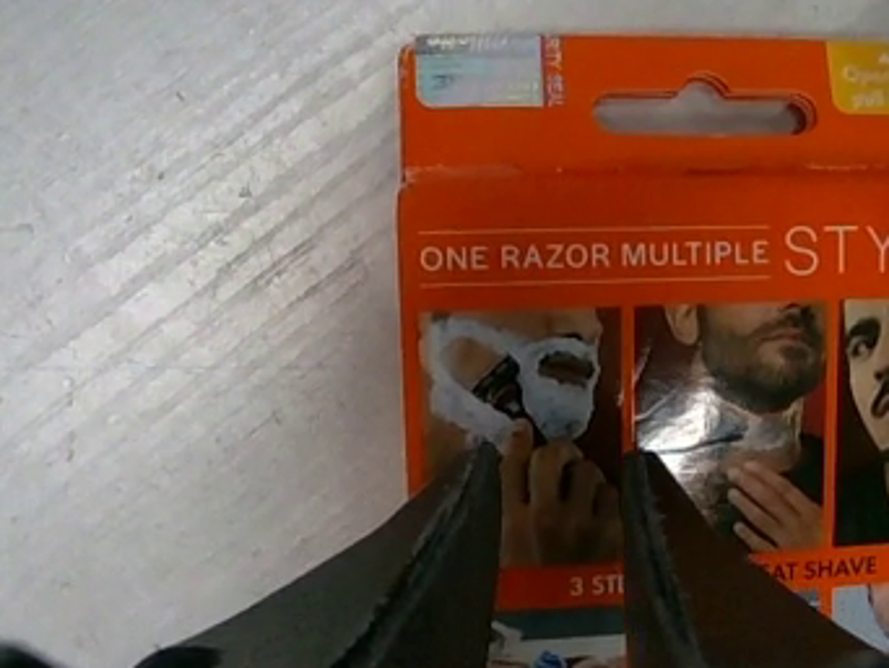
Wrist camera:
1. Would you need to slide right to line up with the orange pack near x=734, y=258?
Yes
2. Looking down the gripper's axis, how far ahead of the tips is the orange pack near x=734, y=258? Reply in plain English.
The forward offset of the orange pack near x=734, y=258 from the gripper's fingertips along the gripper's axis is 2.7 cm.
